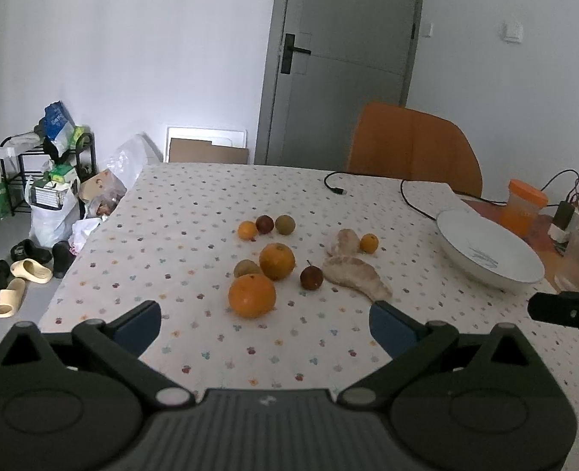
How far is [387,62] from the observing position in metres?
1.690

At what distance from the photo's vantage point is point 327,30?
60.82 inches

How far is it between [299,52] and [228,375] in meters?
1.780

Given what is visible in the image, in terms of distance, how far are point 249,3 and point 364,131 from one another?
4.003 ft

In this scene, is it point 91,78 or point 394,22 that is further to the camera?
point 394,22

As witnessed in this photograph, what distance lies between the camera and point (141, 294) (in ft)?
0.956

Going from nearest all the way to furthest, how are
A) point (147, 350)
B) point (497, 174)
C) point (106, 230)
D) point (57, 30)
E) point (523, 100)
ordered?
point (147, 350) → point (106, 230) → point (523, 100) → point (497, 174) → point (57, 30)

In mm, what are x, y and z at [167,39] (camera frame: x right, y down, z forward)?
(-665, -1093, 1439)

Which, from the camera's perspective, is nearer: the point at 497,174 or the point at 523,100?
the point at 523,100

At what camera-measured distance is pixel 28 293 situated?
1109mm

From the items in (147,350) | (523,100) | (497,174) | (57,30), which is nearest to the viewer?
(147,350)

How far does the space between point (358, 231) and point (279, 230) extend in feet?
0.408

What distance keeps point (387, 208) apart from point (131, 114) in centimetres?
165.5

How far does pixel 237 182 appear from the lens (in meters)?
0.572

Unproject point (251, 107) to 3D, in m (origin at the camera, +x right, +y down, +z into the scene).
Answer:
(-0.213, -0.742, 1.738)

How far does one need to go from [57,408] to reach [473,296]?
44.7cm

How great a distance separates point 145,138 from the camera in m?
1.700

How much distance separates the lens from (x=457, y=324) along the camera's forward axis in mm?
322

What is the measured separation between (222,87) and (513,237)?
1641mm

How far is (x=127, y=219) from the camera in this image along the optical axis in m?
0.402

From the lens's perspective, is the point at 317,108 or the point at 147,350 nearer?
the point at 147,350

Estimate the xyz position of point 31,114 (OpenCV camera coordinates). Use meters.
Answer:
(-1.651, -0.780, 1.435)

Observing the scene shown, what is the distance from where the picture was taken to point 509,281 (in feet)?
1.156
